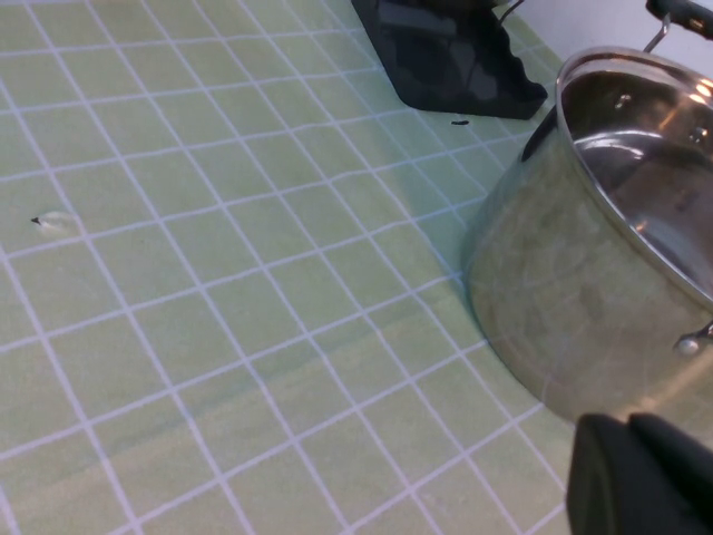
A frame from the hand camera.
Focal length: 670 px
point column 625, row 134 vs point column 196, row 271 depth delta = 4 in
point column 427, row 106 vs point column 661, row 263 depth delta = 10 in
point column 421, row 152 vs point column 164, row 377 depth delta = 7 in
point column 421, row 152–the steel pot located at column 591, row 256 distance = 8 in
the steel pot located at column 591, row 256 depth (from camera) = 13 in
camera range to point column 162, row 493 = 12 in
